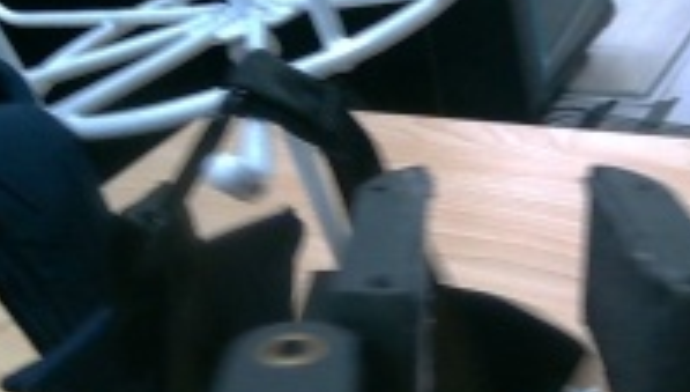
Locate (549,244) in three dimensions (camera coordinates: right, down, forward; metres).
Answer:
(0.108, 0.025, 0.385)

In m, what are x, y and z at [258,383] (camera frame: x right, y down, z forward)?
(-0.007, 0.016, 0.066)

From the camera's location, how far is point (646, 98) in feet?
5.525

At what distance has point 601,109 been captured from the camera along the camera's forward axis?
1.709m

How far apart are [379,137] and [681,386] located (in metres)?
0.471

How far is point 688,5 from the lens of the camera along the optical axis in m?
2.018

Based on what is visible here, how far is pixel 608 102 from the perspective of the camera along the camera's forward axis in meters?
1.724

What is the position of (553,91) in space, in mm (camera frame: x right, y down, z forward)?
(500, -249, 1755)

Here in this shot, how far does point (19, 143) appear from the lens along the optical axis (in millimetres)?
125

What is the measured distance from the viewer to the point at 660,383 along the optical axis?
0.242 feet

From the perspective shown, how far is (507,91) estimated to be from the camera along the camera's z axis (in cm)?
153.7

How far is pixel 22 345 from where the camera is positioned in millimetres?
458

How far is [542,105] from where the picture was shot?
1.664 m
